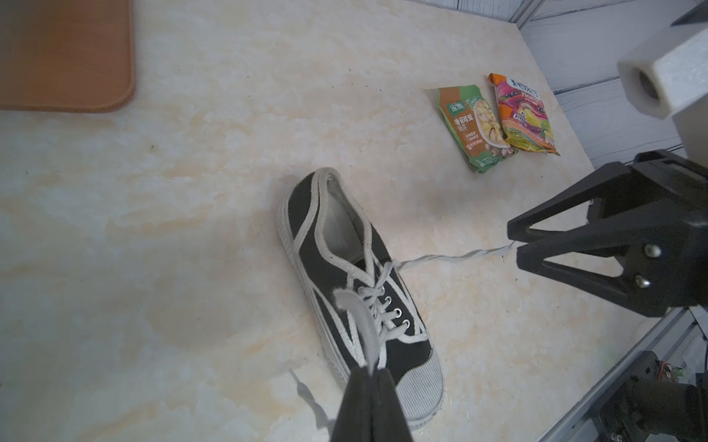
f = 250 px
Next, the distance between the spot at pixel (374, 40) and the spot at pixel (541, 253). Answer in m. 0.406
Looking at this photo, would you say the spot at pixel (370, 147) is nearer to the camera than the spot at pixel (265, 387)? Answer yes or no. no
What's the depth of the spot at pixel (285, 245) in this frame? Answer in m. 0.239
is the spot at pixel (550, 154) more distant from the lens than the spot at pixel (374, 40)
Answer yes or no. yes
Need to know the nearer one: the spot at pixel (541, 253) or the spot at pixel (479, 239). spot at pixel (541, 253)
Now find how far the spot at pixel (550, 154) is from the spot at pixel (285, 245). Answer in m. 0.538
how far apart the spot at pixel (265, 387) and the spot at pixel (370, 147)
Answer in m. 0.278
